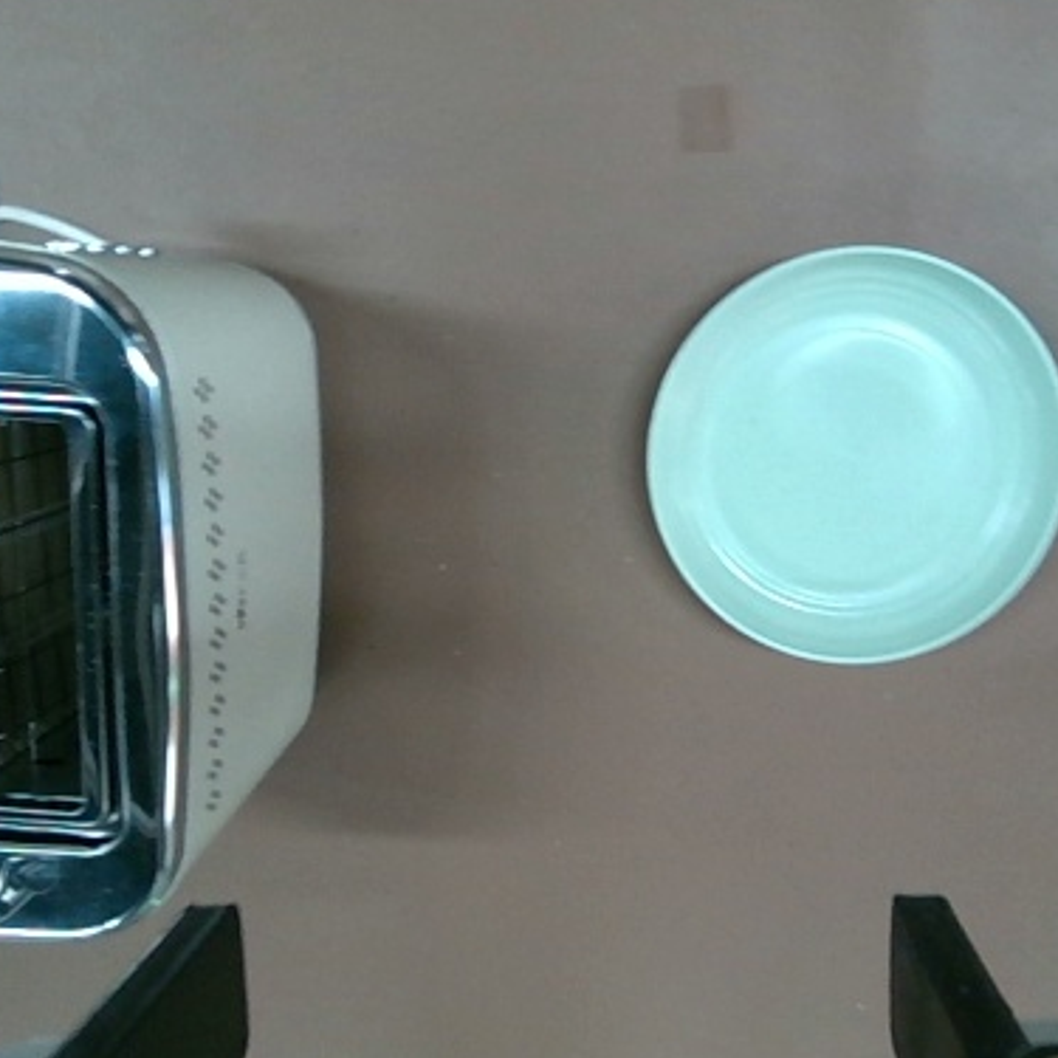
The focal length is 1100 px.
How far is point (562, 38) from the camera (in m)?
0.500
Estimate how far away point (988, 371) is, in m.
0.515
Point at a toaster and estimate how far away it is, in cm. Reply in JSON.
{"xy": [91, 402], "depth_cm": 35.2}
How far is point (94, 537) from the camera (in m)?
0.363
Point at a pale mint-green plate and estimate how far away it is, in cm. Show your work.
Position in the image: (864, 421)
Edge pixels: (860, 246), (860, 661)
Apparent size = 661 − 246 = 415 px
Actual size ≈ 19.9 cm
Distance = focal length × actual size ÷ apparent size = 1100 × 19.9 ÷ 415 = 52.7 cm
